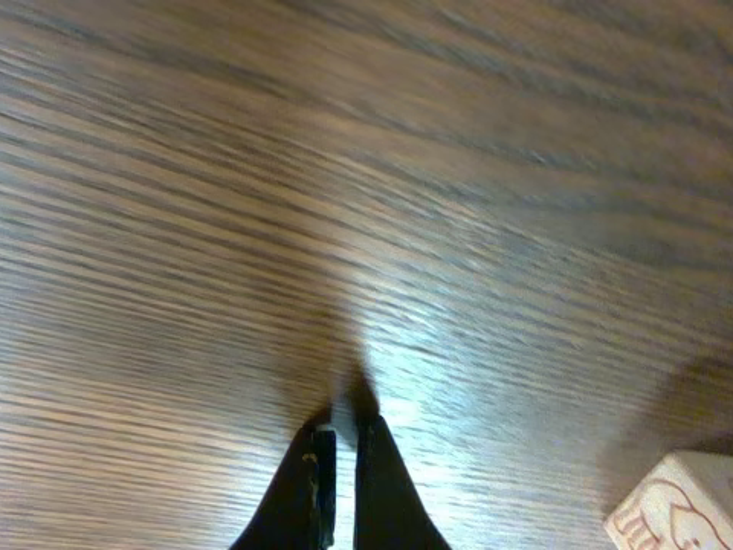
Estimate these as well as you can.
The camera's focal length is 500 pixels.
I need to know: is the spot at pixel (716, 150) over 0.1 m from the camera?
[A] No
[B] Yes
A
